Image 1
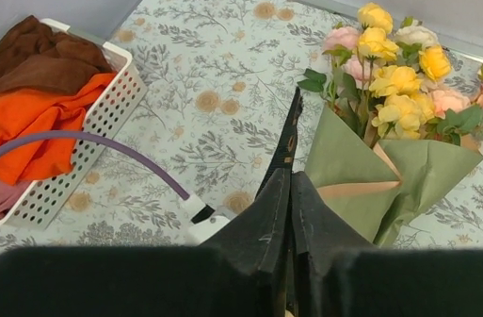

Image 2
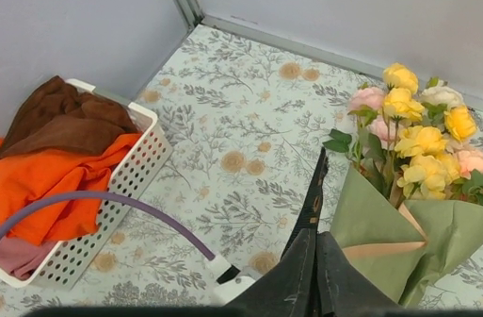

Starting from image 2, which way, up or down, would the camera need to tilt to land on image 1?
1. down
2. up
1.
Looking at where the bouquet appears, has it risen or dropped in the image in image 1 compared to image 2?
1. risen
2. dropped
1.
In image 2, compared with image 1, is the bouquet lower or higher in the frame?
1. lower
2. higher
1.
